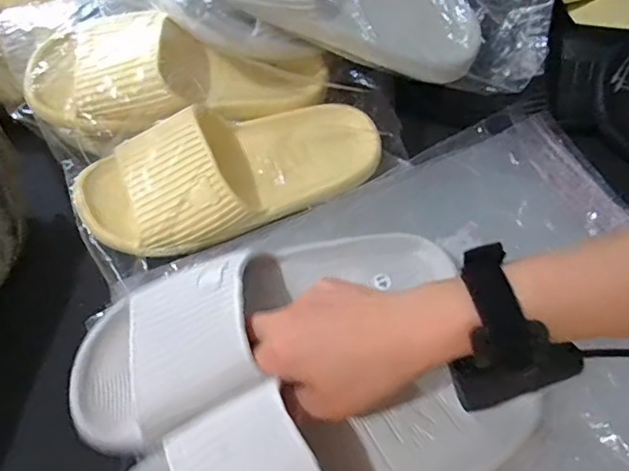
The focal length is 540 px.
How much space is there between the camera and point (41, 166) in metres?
0.480

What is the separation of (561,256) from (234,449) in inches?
7.79

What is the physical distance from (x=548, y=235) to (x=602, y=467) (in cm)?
16.8

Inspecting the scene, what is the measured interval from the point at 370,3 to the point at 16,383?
413mm

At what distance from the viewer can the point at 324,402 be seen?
0.294 m

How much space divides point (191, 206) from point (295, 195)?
0.088m

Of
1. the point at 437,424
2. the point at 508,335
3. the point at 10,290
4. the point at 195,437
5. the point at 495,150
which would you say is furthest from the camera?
the point at 495,150

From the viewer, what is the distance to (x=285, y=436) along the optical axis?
0.278 m

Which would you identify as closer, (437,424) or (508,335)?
(508,335)

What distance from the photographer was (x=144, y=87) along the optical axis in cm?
41.6

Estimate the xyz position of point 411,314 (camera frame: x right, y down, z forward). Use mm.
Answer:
(51, 42, 287)

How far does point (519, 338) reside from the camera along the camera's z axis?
26.5 cm

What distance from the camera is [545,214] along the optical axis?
1.421 feet

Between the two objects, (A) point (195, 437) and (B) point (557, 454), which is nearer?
(A) point (195, 437)

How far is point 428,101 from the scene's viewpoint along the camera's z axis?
519mm

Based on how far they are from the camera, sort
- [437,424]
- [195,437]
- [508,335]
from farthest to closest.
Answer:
[437,424]
[195,437]
[508,335]

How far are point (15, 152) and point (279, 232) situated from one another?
25.0 cm

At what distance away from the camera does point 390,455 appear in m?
0.324

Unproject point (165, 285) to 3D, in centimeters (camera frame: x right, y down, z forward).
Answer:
(-10.2, 3.4, 36.7)

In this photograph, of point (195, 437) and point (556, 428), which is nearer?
point (195, 437)

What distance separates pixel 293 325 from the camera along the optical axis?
12.04 inches

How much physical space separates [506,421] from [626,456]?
76mm

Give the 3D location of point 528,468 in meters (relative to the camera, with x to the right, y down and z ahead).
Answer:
(0.129, 0.141, 0.332)
